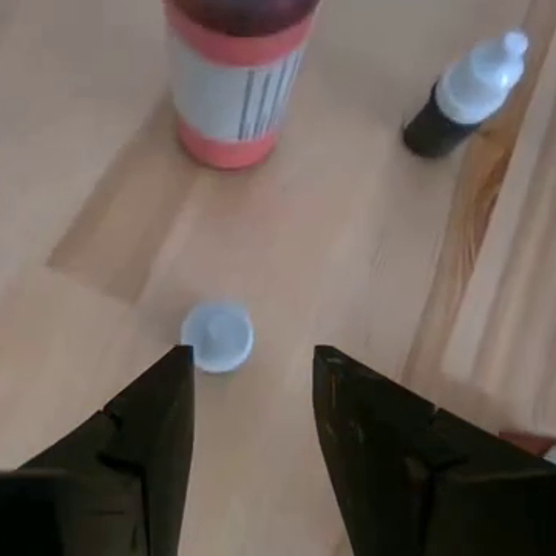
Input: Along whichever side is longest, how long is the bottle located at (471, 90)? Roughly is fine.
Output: approx. 46 millimetres
